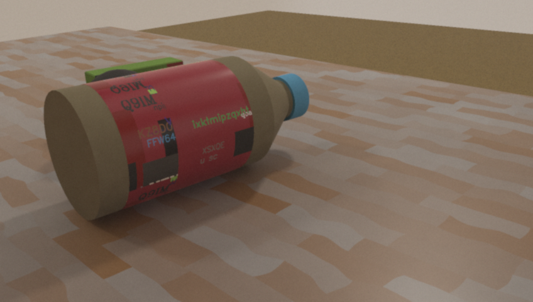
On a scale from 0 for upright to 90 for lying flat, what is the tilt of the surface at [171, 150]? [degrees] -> around 2 deg
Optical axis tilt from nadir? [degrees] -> around 68 deg
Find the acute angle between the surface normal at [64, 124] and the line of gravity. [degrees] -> around 90 deg
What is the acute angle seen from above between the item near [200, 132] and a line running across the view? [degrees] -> around 40 deg
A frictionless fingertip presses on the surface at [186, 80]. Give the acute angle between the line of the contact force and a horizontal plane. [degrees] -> around 62 deg
